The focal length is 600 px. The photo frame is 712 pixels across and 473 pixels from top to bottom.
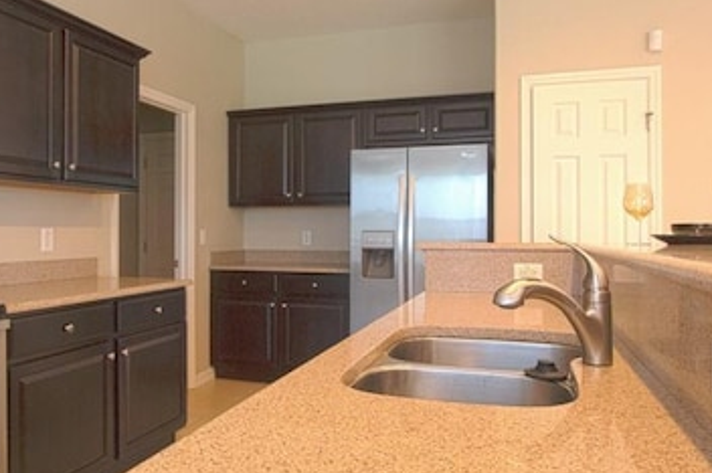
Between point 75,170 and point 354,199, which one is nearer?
point 75,170

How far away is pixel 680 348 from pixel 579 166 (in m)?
2.80

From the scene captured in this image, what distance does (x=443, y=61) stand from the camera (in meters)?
4.77

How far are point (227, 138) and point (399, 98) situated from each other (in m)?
1.40

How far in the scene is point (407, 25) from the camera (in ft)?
15.8

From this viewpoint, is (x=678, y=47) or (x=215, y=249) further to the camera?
(x=215, y=249)

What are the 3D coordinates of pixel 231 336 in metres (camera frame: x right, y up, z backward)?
(-0.94, -0.75, -4.45)

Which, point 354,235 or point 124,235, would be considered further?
point 124,235

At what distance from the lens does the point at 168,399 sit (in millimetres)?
2812

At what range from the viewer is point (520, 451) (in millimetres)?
731

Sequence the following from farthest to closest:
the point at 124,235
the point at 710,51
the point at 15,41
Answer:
the point at 124,235 > the point at 710,51 > the point at 15,41

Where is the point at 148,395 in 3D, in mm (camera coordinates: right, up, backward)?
(-930, -709, -2644)

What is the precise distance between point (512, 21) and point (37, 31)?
2584mm

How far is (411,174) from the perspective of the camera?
4.07 meters

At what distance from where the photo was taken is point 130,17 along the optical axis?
3574 mm

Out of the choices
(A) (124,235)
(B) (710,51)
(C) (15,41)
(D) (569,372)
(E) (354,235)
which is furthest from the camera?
(A) (124,235)

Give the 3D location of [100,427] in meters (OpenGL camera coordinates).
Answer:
(-1.02, -0.76, -2.33)

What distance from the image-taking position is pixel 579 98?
3.53 m

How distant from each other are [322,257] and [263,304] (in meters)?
0.71

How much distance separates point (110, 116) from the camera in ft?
9.14

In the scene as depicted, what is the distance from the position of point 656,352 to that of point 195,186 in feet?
12.1

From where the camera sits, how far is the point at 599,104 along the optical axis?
3.51 m

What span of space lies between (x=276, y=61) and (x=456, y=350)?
4074 millimetres
